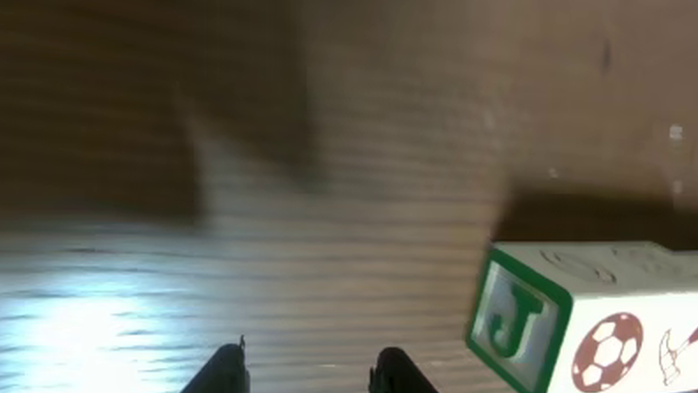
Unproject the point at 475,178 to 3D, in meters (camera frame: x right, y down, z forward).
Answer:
(0.030, -0.004, 0.140)

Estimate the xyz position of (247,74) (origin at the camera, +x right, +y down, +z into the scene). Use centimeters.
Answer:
(-2.0, -2.3, 10.8)

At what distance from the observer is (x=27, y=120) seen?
94mm

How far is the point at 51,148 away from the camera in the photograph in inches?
3.82

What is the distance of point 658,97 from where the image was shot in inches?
6.26

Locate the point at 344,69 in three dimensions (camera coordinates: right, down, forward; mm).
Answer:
(-1, -26, 116)

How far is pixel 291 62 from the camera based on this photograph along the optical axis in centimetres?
11.1

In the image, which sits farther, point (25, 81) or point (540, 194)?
point (540, 194)

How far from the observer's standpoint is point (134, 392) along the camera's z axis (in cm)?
11.9

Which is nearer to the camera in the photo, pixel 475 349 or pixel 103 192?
pixel 103 192

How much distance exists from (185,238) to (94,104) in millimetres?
32

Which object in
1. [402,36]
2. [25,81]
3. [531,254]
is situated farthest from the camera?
[531,254]

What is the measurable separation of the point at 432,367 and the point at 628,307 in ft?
0.17

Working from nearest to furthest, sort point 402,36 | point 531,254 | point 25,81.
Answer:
1. point 25,81
2. point 402,36
3. point 531,254

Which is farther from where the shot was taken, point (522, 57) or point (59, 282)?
point (522, 57)

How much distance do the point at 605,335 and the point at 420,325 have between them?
0.04 meters

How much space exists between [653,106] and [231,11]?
0.388 ft

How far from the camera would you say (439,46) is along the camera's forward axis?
124 mm

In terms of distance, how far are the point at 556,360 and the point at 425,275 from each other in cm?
3.4

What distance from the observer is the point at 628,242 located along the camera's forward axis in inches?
6.77

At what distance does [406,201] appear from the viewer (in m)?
0.13

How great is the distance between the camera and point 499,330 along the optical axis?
145 millimetres

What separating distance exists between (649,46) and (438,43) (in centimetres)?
6.5
